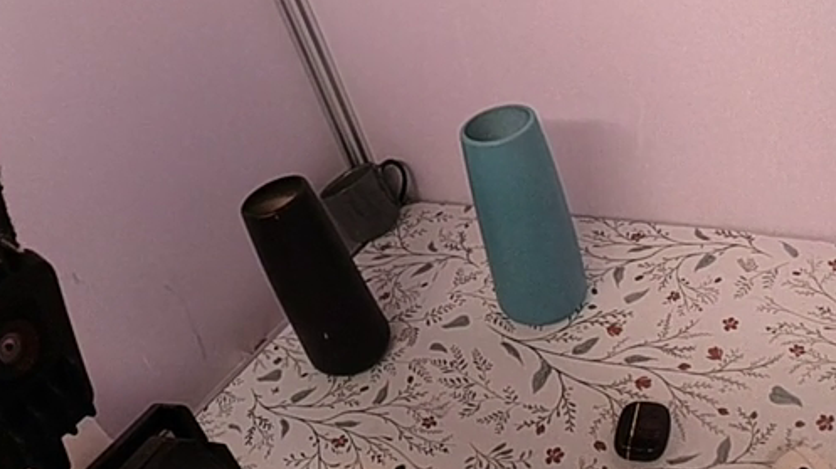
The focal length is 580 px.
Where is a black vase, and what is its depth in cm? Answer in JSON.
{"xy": [335, 316], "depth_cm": 57.5}
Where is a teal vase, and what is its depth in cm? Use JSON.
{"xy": [523, 214], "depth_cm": 49.1}
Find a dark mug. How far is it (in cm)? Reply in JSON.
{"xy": [362, 199], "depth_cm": 81.5}
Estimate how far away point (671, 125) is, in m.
0.529
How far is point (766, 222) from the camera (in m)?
0.506
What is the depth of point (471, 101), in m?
0.691
